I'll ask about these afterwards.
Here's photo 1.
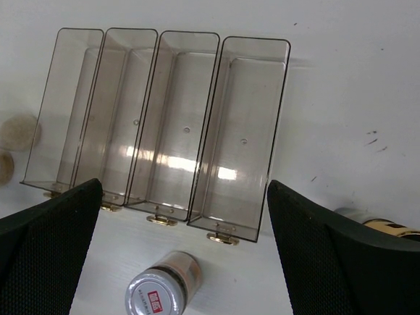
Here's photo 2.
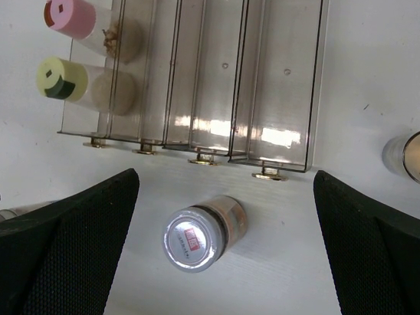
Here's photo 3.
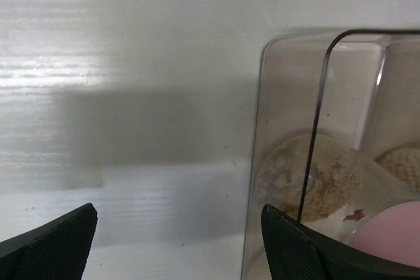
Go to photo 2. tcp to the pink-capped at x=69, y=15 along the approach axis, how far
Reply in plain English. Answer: Looks like 23.1 cm.
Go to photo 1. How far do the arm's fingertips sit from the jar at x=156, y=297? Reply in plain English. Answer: Distance is 19.2 cm.
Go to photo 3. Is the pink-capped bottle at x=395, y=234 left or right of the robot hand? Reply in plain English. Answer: My answer: right.
